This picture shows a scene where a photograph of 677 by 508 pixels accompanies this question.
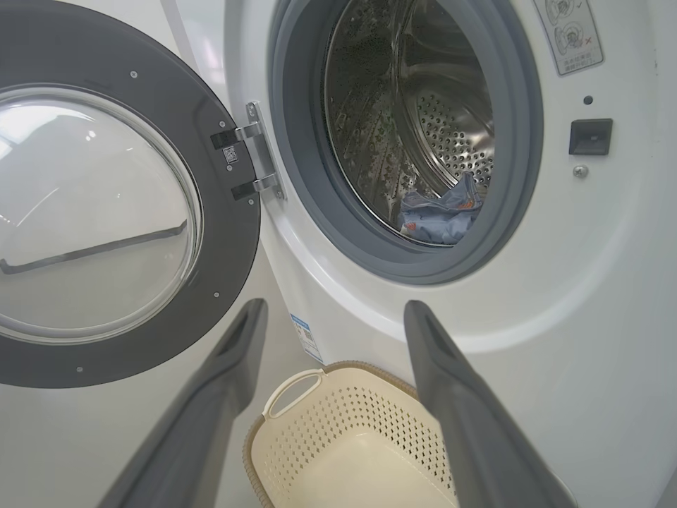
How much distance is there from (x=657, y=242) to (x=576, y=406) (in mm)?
172

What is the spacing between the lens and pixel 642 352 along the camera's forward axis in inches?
9.50

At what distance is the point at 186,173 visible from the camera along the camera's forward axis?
471 mm

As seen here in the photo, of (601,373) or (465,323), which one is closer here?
(601,373)

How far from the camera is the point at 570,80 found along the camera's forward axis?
0.738ft

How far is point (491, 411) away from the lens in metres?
0.065

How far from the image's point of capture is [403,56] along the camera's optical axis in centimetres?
70.5

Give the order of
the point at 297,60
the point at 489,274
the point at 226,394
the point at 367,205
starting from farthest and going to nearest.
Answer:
the point at 367,205 → the point at 297,60 → the point at 489,274 → the point at 226,394

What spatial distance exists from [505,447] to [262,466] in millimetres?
511

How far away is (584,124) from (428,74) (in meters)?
0.540

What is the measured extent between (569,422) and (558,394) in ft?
0.110

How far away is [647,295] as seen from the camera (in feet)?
0.737

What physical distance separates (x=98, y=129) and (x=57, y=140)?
4.6cm

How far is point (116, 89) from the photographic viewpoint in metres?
0.408

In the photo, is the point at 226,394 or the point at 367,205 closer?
the point at 226,394

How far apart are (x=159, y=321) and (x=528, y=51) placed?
20.48 inches

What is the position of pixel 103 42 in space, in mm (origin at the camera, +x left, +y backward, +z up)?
(270, -392, 242)

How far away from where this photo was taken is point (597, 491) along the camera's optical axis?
0.326 metres

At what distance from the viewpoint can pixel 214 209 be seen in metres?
0.503

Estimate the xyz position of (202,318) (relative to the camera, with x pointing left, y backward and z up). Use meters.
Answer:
(0.215, -0.524, -0.100)

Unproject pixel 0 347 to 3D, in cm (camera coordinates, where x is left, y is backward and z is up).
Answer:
(42.7, -39.5, -11.6)

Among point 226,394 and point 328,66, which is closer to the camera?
point 226,394

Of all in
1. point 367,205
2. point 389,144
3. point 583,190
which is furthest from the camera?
point 389,144
